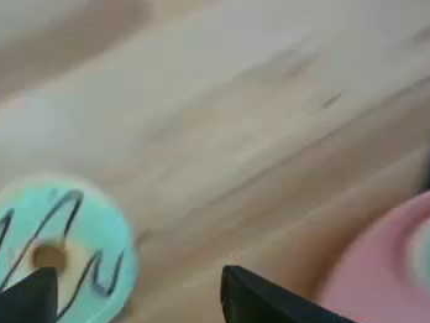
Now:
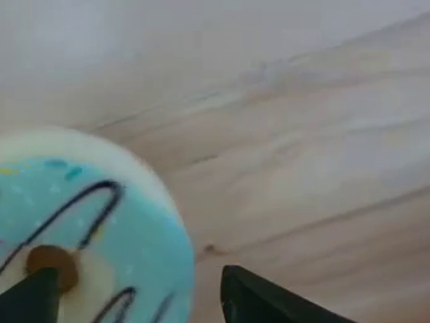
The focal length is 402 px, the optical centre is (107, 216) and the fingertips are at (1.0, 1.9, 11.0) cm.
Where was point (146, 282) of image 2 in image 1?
[105, 249]
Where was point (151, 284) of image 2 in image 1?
[108, 249]
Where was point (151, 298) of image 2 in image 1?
[110, 259]
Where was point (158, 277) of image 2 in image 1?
[111, 245]
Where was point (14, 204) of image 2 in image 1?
[22, 215]
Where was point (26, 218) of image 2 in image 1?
[31, 222]
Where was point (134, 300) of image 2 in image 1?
[101, 261]
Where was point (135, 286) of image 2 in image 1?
[100, 250]
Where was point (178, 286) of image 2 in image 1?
[125, 249]
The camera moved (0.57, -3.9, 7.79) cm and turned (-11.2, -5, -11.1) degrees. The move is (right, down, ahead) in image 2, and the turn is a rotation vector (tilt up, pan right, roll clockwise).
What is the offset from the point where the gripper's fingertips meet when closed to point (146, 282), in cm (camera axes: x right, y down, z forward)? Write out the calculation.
In image 1: (105, 249)
Lens distortion: small
Corrected for the turn = (105, 249) rotated by (11.2, 5, 11.1) degrees = (141, 173)
Parallax in y = 173 − 282 = -109 px
Pixels from centre = 173 − 216 = -43 px
Depth = (focal length × move down − pixels from centre × move ahead) ÷ parallax = (402 × (-3.9) − (-43) × 7.79) ÷ (-109) = (-1567.8 − (-334.97)) ÷ (-109) = -1232.83 ÷ (-109) = 11.3 cm
Right of the camera = (x − centre x) × depth ÷ focal length = (146 − 107) × 11.3 ÷ 402 = 1.1 cm
Down from the camera = (y − centre y) × depth ÷ focal length = (282 − 216) × 11.3 ÷ 402 = 1.9 cm
Offset = (right, down, depth) − fingertips = (1.1, 1.9, 11.3) − (1.0, 1.9, 11.0) = (0.1, 0.0, 0.3) cm
If I closed now, would that point be between the fingertips? yes
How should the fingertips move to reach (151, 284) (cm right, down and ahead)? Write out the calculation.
In image 1: (108, 249)
Lens distortion: small
Corrected for the turn = (108, 249) rotated by (11.2, 5, 11.1) degrees = (144, 174)
Parallax in y = 174 − 284 = -110 px
Pixels from centre = 174 − 216 = -42 px
Depth = (focal length × move down − pixels from centre × move ahead) ÷ parallax = (402 × (-3.9) − (-42) × 7.79) ÷ (-110) = (-1567.8 − (-327.18)) ÷ (-110) = -1240.62 ÷ (-110) = 11.3 cm
Right of the camera = (x − centre x) × depth ÷ focal length = (151 − 107) × 11.3 ÷ 402 = 1.2 cm
Down from the camera = (y − centre y) × depth ÷ focal length = (284 − 216) × 11.3 ÷ 402 = 1.9 cm
Offset = (right, down, depth) − fingertips = (1.2, 1.9, 11.3) − (1.0, 1.9, 11.0) = (0.2, 0.0, 0.3) cm
If I closed now, would that point be between the fingertips? yes
